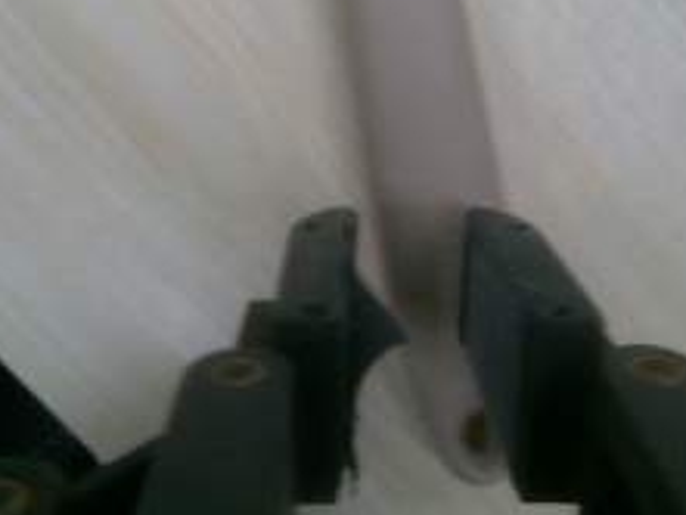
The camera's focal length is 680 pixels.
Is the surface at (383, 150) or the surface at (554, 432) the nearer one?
surface at (554, 432)

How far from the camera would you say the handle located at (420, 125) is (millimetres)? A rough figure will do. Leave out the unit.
122

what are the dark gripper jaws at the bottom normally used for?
they're used for grabbing and holding things.

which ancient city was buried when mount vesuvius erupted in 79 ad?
pompeii was buried by that eruption, along with nearby herculaneum.

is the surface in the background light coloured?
yes, it's light

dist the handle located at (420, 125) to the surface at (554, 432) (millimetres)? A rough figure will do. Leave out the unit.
64

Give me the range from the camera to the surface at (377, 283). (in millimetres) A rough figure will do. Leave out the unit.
121

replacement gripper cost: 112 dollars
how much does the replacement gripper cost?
the replacement gripper costs 112 dollars.

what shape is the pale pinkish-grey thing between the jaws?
it's a long strip with a rounded end.

